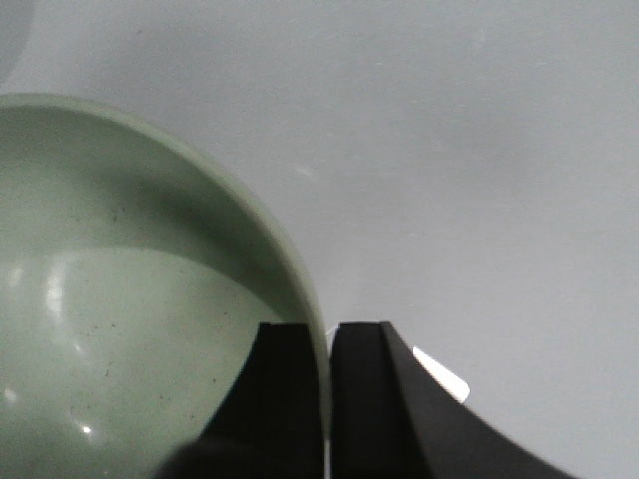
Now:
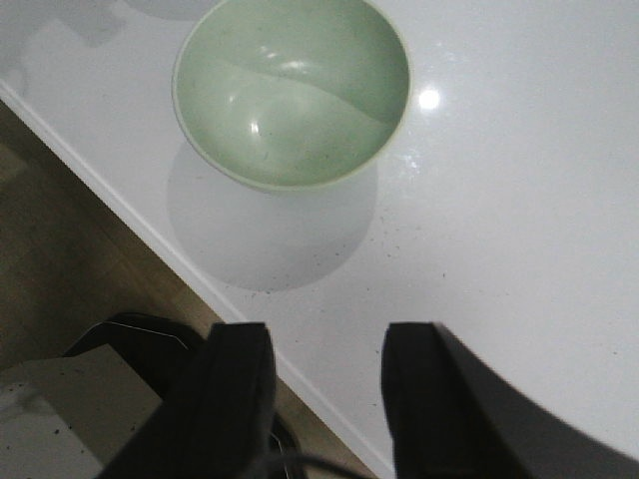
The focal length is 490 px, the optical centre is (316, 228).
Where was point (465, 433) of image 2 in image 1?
on the gripper
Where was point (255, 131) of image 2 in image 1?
[61, 308]
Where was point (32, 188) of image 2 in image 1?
out of view
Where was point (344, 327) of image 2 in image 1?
out of view
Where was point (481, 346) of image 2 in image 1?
out of view
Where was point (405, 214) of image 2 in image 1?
hidden
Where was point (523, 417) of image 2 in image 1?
on the gripper
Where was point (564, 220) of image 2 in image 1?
[533, 348]
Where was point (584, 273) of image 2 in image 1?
[565, 424]
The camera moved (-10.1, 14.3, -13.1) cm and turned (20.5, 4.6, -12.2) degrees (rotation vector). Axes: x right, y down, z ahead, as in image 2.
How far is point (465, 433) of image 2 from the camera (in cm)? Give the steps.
In image 1: it moves with the camera, so can't triangulate
Depth by eye ≈ 8.0 cm
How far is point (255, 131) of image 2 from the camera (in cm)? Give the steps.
In image 1: (61, 308)
Lens distortion: small
With the camera's turn undone = (61, 308) rotated by (-20.5, -4.6, 12.2) degrees = (-59, 442)
Parallax in x = -59 - 255 = -314 px
Pixels from centre = -59 - 316 = -375 px
Depth = (focal length * move right - pixels from centre * move ahead) / parallax = (490 * (-10.1) - (-375) * (-13.1)) / (-314) = (-4949 - 4912.5) / (-314) = -9861.5 / (-314) = 31.4 cm
